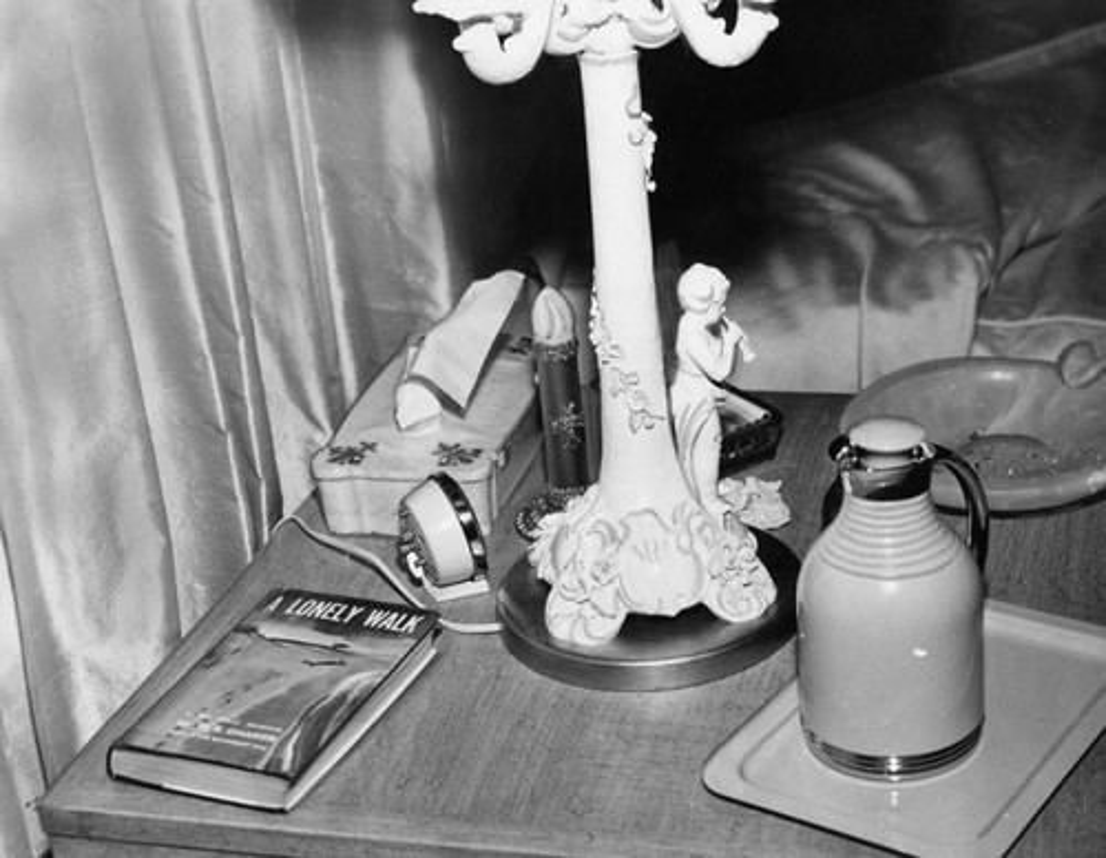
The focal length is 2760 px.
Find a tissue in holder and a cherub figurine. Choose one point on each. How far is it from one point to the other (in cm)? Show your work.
Tissue in holder: at (445, 447), depth ≈ 218.5 cm
Cherub figurine: at (704, 379), depth ≈ 194.4 cm
Gap in the image plane ≈ 19.8 cm
Depth gap = 218.5 − 194.4 = 24.1 cm
Total distance = √(gap in the image plane² + depth gap²) = √(19.8² + 24.1²) = 31.2 cm
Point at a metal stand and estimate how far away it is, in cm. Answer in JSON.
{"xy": [649, 635], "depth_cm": 195.0}
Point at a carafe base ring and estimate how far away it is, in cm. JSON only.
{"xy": [892, 761], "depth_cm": 181.7}
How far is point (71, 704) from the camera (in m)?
2.20
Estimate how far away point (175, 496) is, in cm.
235.5
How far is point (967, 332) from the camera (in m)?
2.40
